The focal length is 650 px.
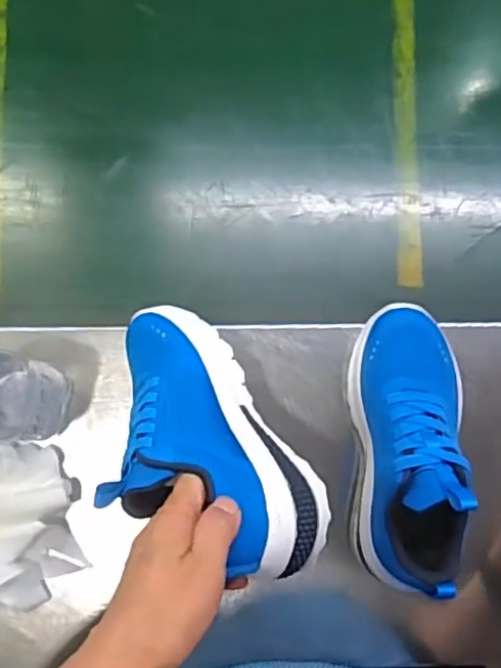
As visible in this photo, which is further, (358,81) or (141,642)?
(358,81)

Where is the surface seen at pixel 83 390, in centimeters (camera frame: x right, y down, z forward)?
(-12.9, 4.4, 50.4)

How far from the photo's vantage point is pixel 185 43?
581 millimetres

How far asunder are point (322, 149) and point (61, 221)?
8.95 inches

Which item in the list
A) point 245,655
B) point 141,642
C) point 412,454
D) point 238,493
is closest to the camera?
point 141,642

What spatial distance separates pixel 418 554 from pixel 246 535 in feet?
0.48

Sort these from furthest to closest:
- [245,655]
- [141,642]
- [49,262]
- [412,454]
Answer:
[49,262], [245,655], [412,454], [141,642]

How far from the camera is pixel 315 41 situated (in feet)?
1.91

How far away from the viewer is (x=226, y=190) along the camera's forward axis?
0.56 m

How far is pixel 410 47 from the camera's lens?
58.4 centimetres

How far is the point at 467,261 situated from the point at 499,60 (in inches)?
7.05

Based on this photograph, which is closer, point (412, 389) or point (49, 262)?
point (412, 389)

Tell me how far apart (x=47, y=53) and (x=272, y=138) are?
20.0 cm

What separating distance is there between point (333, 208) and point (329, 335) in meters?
0.12

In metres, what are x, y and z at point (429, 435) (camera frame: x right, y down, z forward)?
(0.121, 0.068, 0.430)

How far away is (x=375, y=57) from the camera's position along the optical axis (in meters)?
0.58

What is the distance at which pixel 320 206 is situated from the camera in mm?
560

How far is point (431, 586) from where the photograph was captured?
0.40m

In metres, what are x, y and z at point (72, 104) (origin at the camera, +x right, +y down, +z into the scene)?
(-0.149, -0.190, 0.566)

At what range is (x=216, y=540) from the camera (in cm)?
31.6

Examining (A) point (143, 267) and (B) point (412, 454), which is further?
(A) point (143, 267)

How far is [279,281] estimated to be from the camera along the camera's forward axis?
0.55 m

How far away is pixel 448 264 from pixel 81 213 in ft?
1.02
